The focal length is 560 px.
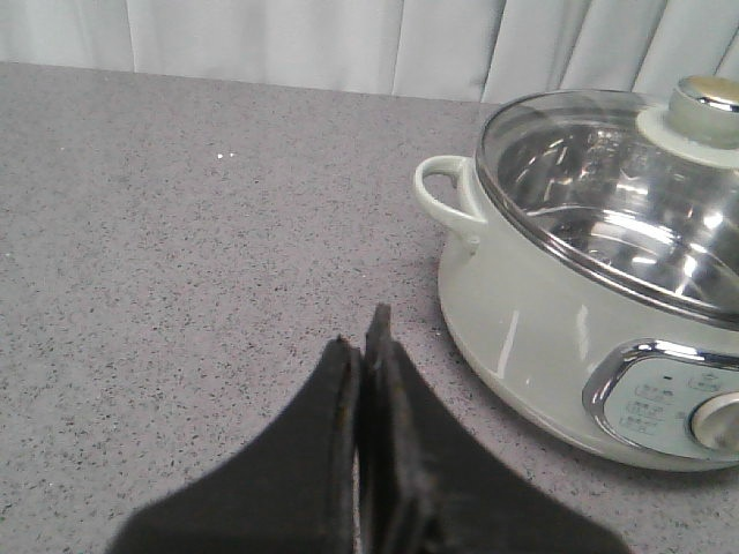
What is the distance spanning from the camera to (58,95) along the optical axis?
0.633 m

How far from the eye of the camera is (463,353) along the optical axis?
1.193 ft

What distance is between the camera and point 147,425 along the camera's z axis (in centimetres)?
33.3

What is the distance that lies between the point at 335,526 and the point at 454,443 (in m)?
0.023

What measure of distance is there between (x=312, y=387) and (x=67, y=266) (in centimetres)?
39.0

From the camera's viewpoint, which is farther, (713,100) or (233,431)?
(233,431)

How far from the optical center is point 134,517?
56mm

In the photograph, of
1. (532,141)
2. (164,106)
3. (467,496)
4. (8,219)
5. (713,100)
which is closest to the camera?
(467,496)

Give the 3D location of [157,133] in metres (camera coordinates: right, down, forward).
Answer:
(-0.221, -0.122, 0.590)

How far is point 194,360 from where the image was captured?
0.371 meters

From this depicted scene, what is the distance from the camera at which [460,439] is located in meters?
0.082

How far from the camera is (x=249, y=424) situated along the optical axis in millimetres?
339

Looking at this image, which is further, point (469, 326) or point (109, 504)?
point (469, 326)

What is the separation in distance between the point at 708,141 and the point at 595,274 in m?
0.107

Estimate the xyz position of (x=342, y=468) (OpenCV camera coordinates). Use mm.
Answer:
(-4, 30, 78)

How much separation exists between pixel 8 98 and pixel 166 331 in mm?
404

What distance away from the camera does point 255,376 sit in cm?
36.6

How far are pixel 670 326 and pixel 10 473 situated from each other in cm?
34.0

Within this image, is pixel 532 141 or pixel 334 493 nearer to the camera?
pixel 334 493

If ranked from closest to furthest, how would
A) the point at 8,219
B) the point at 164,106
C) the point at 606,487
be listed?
the point at 606,487
the point at 8,219
the point at 164,106

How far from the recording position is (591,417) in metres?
0.297

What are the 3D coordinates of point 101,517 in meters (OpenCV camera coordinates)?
(-0.137, 0.135, 0.290)

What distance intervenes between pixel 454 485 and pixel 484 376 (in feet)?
0.952
